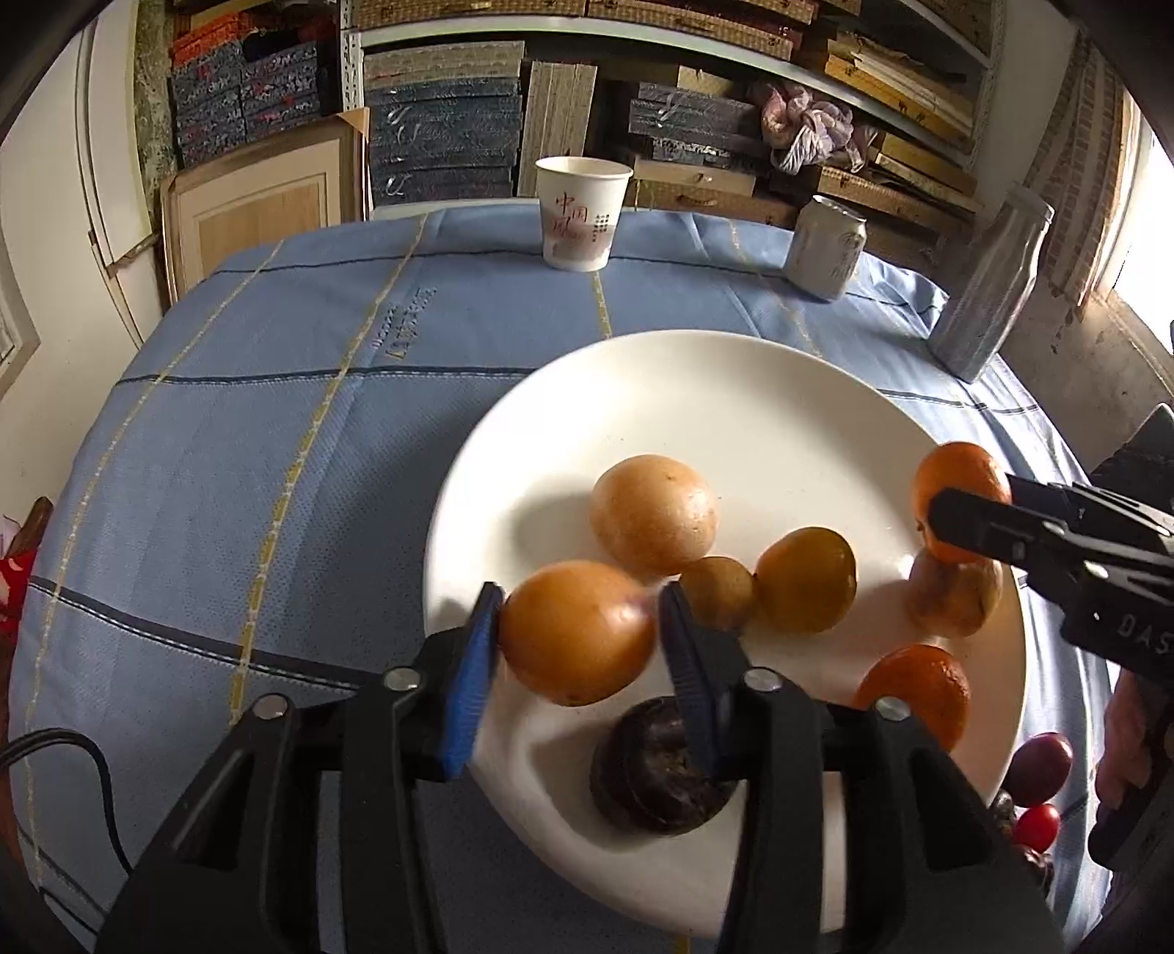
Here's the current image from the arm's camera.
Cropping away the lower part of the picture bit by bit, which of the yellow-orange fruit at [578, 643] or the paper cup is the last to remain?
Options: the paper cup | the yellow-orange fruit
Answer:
the paper cup
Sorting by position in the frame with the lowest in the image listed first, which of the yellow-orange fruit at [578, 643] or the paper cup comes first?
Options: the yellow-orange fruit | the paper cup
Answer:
the yellow-orange fruit
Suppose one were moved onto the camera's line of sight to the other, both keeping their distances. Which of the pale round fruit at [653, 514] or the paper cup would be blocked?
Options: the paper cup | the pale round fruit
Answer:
the paper cup
